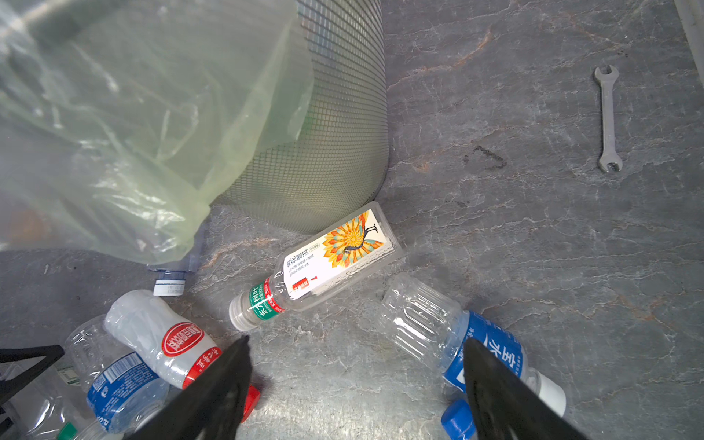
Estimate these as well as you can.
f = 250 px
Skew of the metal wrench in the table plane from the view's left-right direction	77 deg
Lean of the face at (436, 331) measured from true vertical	88 deg
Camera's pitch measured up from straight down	20 deg
